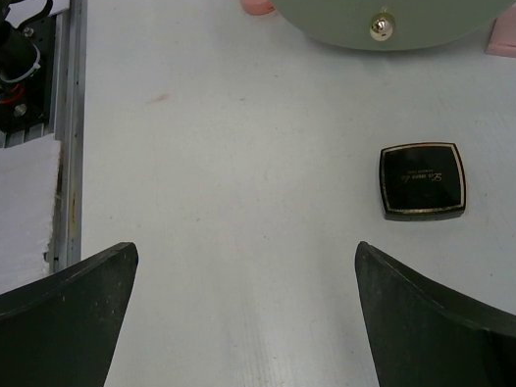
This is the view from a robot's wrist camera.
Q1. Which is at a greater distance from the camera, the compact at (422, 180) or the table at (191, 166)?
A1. The table is farther.

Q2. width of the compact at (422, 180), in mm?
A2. Around 66 millimetres across.

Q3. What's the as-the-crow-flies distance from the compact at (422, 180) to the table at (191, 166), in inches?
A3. About 9.0 inches.

